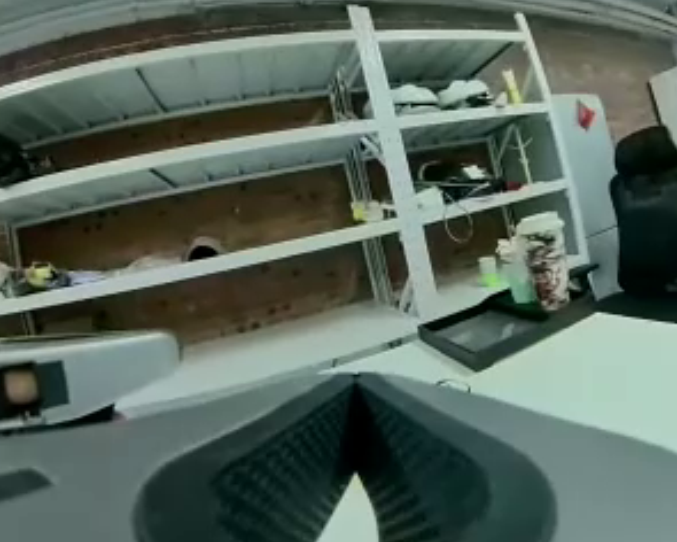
Question: how far away is the point at 205,350 from the camera in this shot
No need to be exact.
Answer: 1.7 m.

Question: Along the viewing direction, how far away is the table at 620,368? No need to be exact.
Answer: 0.4 m.

Question: Depth of the point at 258,269 from the viewer? No need to be exact.
Answer: 1.9 m.

Question: Determine the distance from the point at 258,269 to the table at 620,368. No need to be exact.
Answer: 1.7 m.

